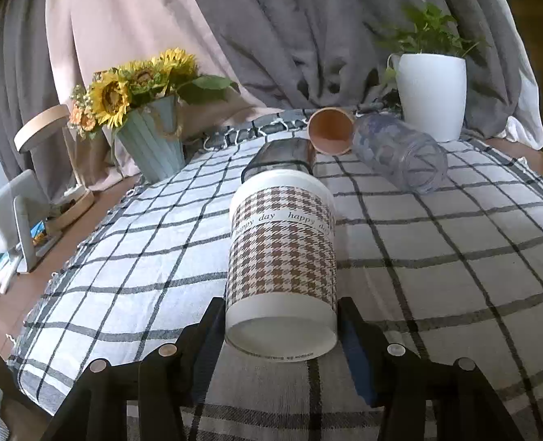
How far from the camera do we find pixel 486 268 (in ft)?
0.40

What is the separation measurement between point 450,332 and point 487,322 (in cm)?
2.7

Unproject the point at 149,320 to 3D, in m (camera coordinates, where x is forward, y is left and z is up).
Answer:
(0.163, 0.094, -0.074)

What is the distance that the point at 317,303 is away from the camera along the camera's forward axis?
0.304ft

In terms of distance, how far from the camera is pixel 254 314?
0.294ft

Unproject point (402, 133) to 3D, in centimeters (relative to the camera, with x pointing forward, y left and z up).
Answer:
(20.4, -12.3, 8.6)

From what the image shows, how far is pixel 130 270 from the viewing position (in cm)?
22.6

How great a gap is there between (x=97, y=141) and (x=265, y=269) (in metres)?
0.81

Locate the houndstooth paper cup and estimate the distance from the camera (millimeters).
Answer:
(282, 256), 105 millimeters

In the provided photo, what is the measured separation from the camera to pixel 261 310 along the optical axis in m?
0.09

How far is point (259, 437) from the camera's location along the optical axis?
0.270 ft

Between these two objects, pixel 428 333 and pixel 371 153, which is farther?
pixel 371 153

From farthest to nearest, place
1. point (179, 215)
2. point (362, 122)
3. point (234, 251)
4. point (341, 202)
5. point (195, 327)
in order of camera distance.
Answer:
1. point (179, 215)
2. point (362, 122)
3. point (341, 202)
4. point (234, 251)
5. point (195, 327)

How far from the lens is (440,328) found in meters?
0.10

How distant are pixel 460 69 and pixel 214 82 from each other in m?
0.46

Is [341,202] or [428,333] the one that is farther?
[341,202]

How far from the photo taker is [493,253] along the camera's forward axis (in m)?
0.13

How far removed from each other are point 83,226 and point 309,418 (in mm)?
540
